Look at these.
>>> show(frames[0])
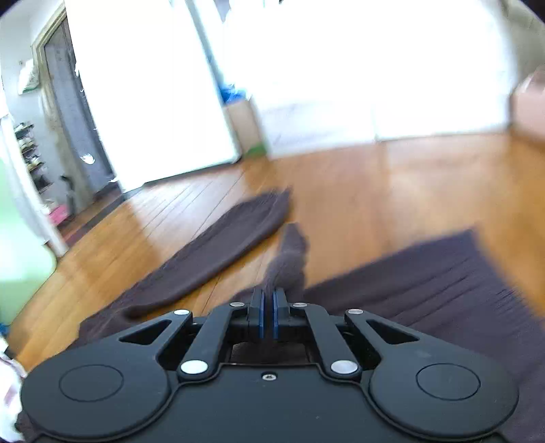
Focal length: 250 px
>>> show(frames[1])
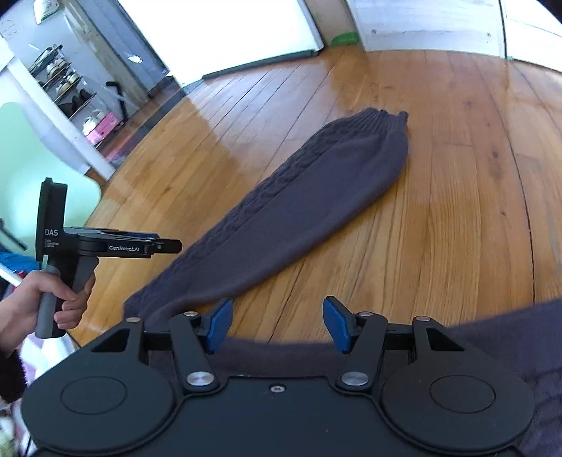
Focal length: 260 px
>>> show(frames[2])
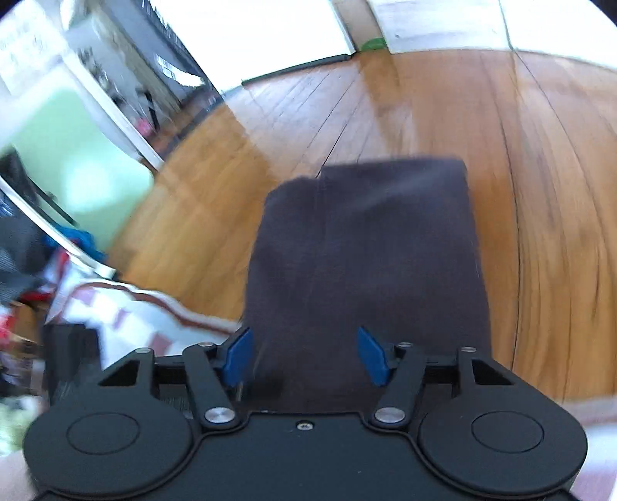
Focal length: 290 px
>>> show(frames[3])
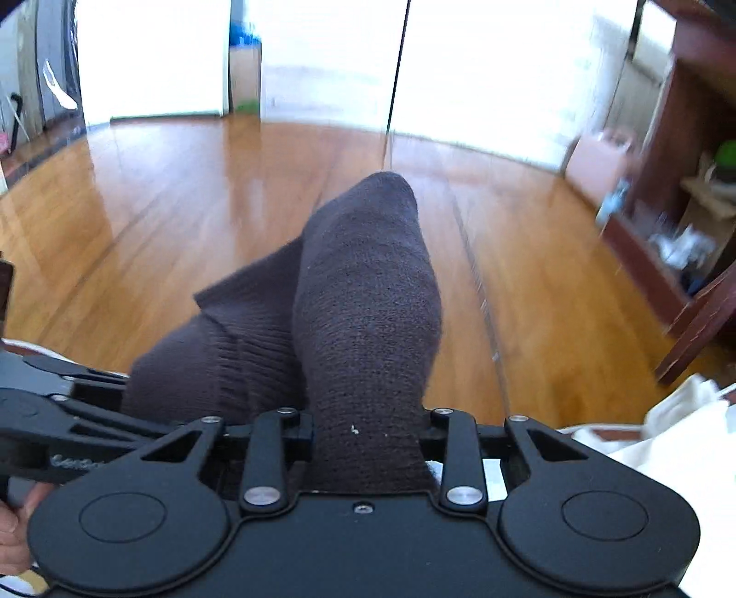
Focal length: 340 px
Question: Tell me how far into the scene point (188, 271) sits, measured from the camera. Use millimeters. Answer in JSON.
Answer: {"estimate_mm": 476}

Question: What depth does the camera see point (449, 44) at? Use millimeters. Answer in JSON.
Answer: {"estimate_mm": 784}

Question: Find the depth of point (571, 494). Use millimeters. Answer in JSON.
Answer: {"estimate_mm": 52}

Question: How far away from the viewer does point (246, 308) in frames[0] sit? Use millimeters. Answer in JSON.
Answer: {"estimate_mm": 99}

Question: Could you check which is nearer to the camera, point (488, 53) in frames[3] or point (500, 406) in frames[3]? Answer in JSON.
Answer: {"estimate": "point (500, 406) in frames[3]"}

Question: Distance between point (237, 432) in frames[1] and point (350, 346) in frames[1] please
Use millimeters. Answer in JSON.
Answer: {"estimate_mm": 59}

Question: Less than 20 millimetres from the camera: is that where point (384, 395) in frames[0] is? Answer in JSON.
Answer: {"estimate": false}

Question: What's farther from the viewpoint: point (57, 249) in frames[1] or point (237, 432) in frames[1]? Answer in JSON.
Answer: {"estimate": "point (57, 249) in frames[1]"}

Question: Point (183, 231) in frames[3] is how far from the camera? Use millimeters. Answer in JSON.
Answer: {"estimate_mm": 546}

